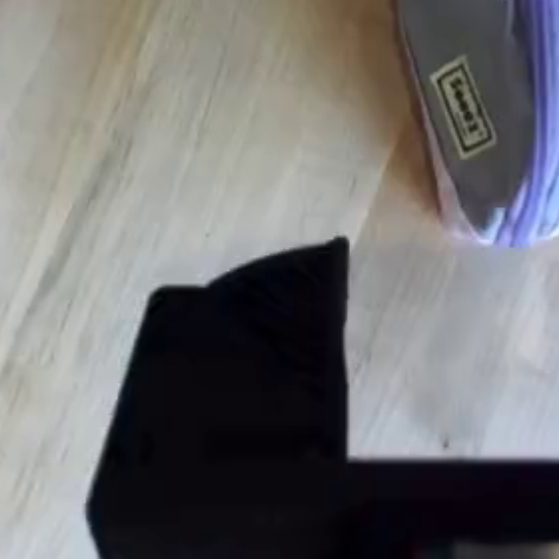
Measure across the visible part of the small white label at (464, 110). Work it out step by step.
Real span ≈ 4.0 cm
Edges: (445, 64), (480, 149)
Apparent span = sqrt((480 - 445)^2 + (149 - 64)^2) = 92 px
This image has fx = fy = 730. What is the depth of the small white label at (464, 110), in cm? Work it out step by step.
Depth = focal length * real span / apparent span = 730 * 4.0 / 92 = 31.7 cm
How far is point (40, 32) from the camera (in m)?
0.37
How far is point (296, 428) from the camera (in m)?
0.12
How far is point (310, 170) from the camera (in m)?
0.36
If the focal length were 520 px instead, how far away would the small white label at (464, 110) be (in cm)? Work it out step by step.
Depth = focal length * real span / apparent span = 520 * 4.0 / 92 = 22.6 cm
